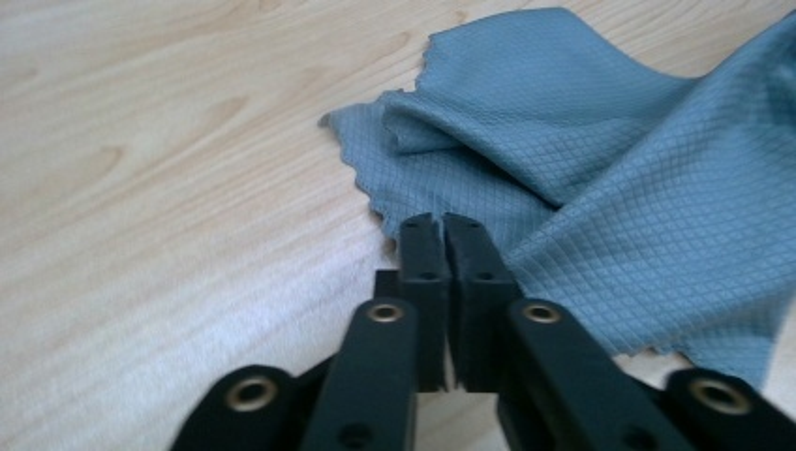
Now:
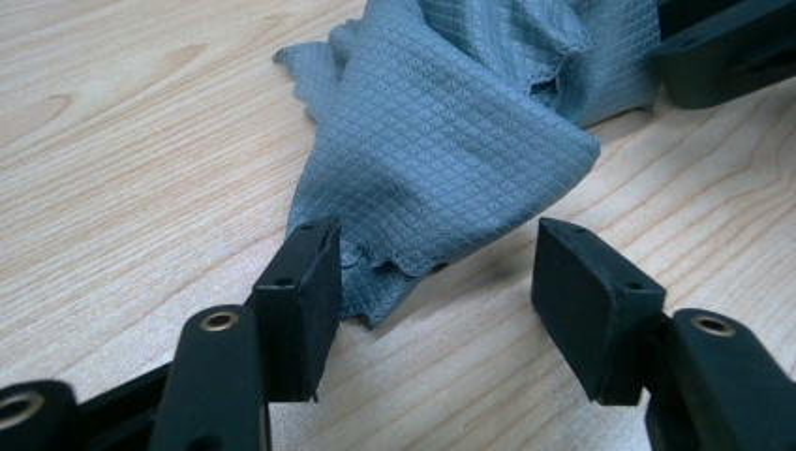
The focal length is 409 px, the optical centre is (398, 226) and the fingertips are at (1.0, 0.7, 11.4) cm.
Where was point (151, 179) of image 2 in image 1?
[205, 241]
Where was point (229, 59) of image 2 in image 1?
[272, 114]
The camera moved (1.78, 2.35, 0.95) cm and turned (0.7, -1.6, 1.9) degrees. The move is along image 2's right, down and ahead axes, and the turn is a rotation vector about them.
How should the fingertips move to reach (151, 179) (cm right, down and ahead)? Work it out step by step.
Match in image 1: (205, 241)
Lens distortion: small
With the camera's turn undone = (205, 241) rotated by (-0.7, 1.6, -1.9) degrees = (219, 252)
Parallax in y = 252 - 179 = 73 px
Pixels from centre = 252 - 226 = 26 px
Depth = (focal length * move down - pixels from centre * move ahead) / parallax = (409 * 2.35 - 26 * 0.95) / 73 = (961.15 - 24.7) / 73 = 936.45 / 73 = 12.8 cm
Right of the camera = (x - centre x) * depth / focal length = (151 - 398) * 12.8 / 409 = -7.7 cm
Down from the camera = (y - centre y) * depth / focal length = (179 - 226) * 12.8 / 409 = -1.5 cm
From the fingertips = (right, down, depth) - fingertips = (-7.7, -1.5, 12.8) - (1.0, 0.7, 11.4) = (-8.7, -2.2, 1.4) cm
Between the fingers? no
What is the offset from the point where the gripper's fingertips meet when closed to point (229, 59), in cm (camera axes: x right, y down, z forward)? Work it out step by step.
Match in image 1: (272, 114)
Lens distortion: small
With the camera's turn undone = (272, 114) rotated by (-0.7, 1.6, -1.9) degrees = (281, 124)
Parallax in y = 124 - 59 = 65 px
Pixels from centre = 124 - 226 = -102 px
Depth = (focal length * move down - pixels from centre * move ahead) / parallax = (409 * 2.35 - (-102) * 0.95) / 65 = (961.15 - (-96.9)) / 65 = 1058.05 / 65 = 16.3 cm
Right of the camera = (x - centre x) * depth / focal length = (229 - 398) * 16.3 / 409 = -6.7 cm
Down from the camera = (y - centre y) * depth / focal length = (59 - 226) * 16.3 / 409 = -6.7 cm
From the fingertips = (right, down, depth) - fingertips = (-6.7, -6.7, 16.3) - (1.0, 0.7, 11.4) = (-7.7, -7.4, 4.9) cm
Between the fingers? no
